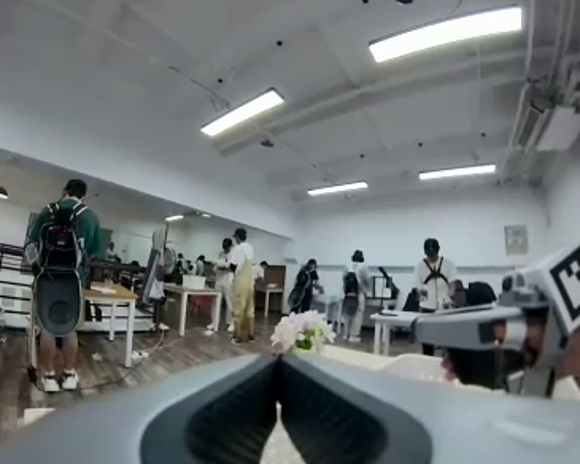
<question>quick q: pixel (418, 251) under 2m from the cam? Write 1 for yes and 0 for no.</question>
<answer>0</answer>
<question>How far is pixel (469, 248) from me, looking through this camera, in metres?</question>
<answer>4.08m</answer>
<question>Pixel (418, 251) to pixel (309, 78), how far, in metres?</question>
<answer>3.76m</answer>
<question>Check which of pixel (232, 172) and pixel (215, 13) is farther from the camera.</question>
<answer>pixel (232, 172)</answer>
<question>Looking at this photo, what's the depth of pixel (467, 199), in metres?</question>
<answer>4.17m</answer>
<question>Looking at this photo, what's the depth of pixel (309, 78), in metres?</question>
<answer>2.79m</answer>
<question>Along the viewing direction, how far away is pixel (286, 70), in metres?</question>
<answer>2.69m</answer>
